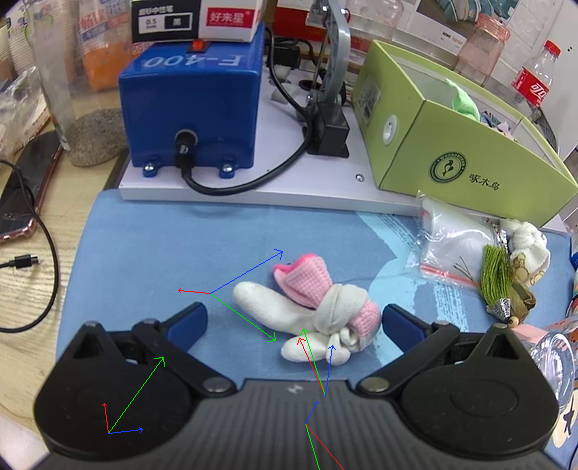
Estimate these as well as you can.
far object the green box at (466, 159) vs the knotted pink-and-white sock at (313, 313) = green box
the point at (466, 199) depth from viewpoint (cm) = 21.5
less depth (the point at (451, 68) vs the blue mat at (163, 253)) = blue mat at (163, 253)
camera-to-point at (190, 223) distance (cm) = 17.7
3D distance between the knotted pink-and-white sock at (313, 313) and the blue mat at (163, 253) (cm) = 10.4
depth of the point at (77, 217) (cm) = 16.6
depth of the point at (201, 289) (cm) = 15.5
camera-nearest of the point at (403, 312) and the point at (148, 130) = point at (403, 312)
